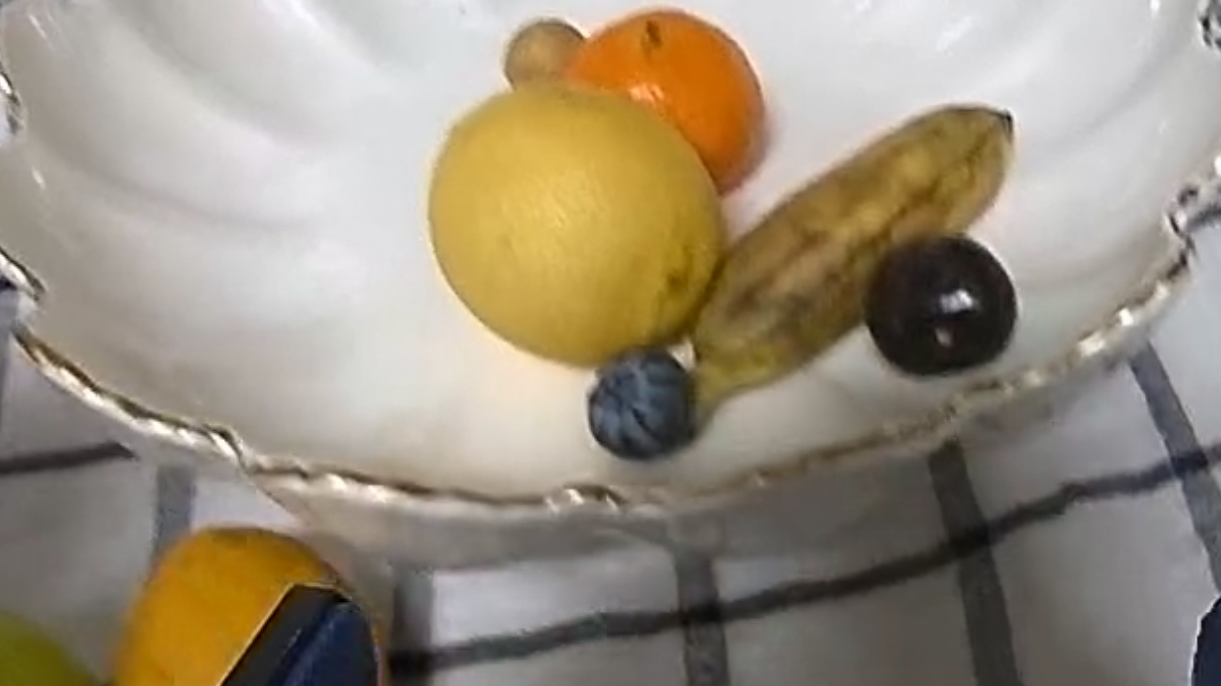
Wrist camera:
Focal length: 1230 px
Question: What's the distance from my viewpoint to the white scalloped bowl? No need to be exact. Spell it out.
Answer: Twenty-eight centimetres.

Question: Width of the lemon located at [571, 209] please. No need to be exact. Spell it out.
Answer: Six centimetres.

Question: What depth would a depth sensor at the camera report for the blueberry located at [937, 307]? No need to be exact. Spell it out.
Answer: Twenty-three centimetres.

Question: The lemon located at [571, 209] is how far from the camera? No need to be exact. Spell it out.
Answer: Twenty-two centimetres.

